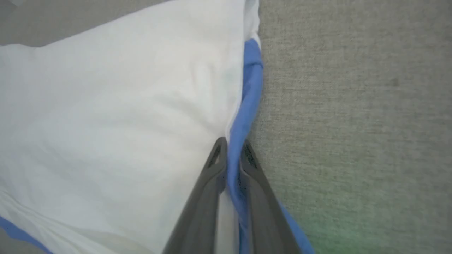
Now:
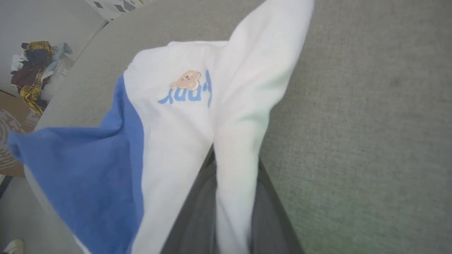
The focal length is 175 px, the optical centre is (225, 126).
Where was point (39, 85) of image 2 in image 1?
out of view
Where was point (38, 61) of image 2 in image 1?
out of view
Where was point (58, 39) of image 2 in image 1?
out of view
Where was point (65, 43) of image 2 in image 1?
out of view
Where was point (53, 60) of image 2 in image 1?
out of view
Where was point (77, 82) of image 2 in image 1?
out of view
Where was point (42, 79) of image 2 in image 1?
out of view
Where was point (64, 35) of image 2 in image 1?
out of view
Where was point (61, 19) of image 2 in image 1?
out of view
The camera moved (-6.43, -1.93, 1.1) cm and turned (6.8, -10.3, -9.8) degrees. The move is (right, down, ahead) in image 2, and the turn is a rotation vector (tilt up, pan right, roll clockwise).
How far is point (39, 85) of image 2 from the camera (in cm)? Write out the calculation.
Match in image 1: out of view, so can't triangulate
Depth by eye ≈ 109.0 cm
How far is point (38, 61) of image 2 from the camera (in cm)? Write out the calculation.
Match in image 1: out of view, so can't triangulate
Depth by eye ≈ 107.9 cm
